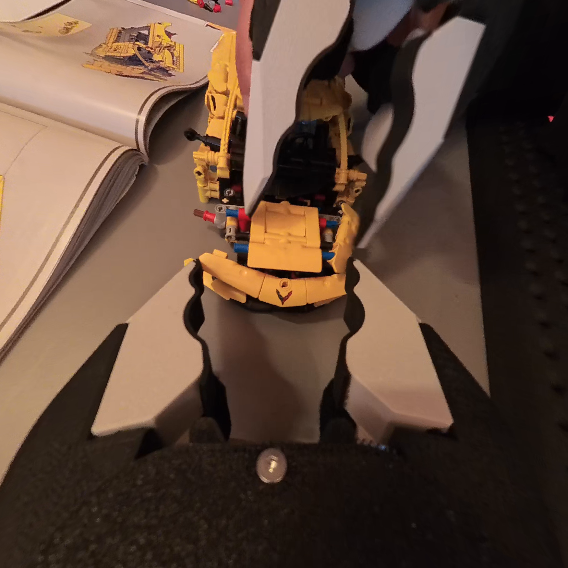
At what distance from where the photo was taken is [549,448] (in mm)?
148

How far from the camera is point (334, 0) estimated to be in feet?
0.317

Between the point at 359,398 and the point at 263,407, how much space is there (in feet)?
0.302

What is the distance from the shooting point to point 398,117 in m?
0.127

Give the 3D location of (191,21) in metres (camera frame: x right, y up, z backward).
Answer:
(-0.115, 0.324, -0.320)

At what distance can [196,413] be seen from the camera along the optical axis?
7.0cm

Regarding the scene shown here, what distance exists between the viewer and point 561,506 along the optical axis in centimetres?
13.5

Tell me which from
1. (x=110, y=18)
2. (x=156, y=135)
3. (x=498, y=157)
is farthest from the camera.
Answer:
(x=110, y=18)

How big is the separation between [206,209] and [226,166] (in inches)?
1.97

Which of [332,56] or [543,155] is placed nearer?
[332,56]

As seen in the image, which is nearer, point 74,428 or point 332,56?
point 74,428

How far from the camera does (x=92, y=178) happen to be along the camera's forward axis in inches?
6.49

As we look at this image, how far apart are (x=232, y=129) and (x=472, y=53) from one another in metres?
0.122

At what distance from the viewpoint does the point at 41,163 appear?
0.535 feet

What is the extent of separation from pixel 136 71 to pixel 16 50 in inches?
3.18

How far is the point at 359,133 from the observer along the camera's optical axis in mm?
277

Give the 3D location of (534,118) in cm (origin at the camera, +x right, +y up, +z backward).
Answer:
(29.3, 19.5, -31.4)

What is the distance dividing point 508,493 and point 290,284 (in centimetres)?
11.0

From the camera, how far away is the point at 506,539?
4.5cm

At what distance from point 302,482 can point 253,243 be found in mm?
113

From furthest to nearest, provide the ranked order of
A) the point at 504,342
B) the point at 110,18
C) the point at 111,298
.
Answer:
the point at 110,18
the point at 504,342
the point at 111,298

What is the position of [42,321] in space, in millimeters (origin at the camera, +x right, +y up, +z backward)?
(-137, -21, -145)

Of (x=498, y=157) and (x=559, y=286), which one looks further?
(x=498, y=157)
